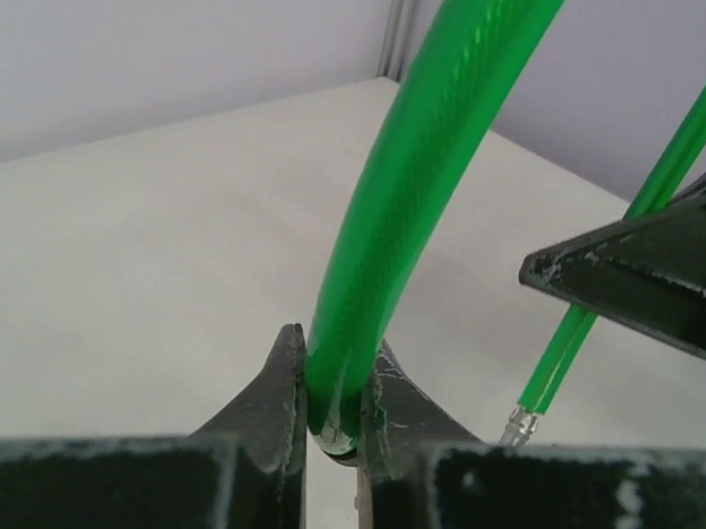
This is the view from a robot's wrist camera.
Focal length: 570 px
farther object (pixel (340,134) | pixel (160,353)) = pixel (340,134)
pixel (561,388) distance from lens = 41.1 cm
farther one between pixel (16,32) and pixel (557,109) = pixel (557,109)
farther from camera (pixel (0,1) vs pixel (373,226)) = pixel (0,1)
